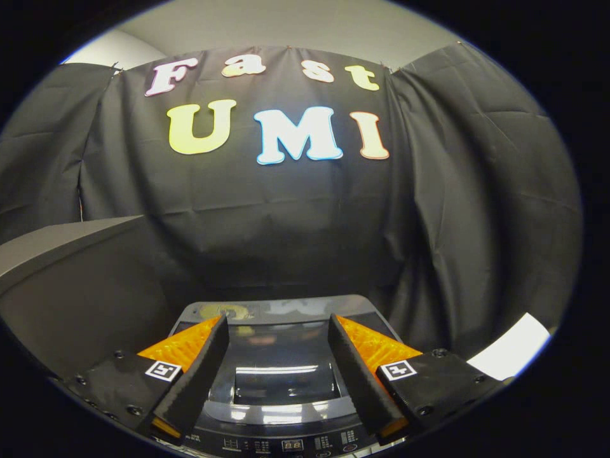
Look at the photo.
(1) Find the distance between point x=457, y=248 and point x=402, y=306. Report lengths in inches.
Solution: 17.0in.
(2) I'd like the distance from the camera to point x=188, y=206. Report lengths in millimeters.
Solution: 749mm.
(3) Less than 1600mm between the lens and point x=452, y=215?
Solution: Yes.
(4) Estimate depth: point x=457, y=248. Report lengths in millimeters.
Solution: 673mm.
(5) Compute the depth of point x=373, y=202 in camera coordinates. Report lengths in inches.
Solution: 35.5in.
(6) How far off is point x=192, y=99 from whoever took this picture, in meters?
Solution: 0.702m.
